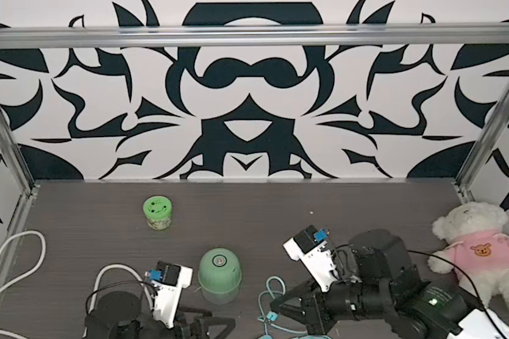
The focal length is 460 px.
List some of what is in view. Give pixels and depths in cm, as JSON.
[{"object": "green cordless meat grinder", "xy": [220, 274], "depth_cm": 92.4}, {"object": "small green lid jar", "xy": [156, 208], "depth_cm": 109.8}]
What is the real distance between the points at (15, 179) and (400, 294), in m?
1.02
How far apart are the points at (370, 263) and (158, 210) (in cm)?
62.5
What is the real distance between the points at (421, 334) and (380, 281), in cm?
8.4
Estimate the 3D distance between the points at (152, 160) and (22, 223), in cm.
36.9
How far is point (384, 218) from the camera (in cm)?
112.5
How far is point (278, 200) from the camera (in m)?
1.25
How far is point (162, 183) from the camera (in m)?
1.24
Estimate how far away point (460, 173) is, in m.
1.25
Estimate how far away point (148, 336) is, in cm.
64.9
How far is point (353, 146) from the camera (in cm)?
118.9
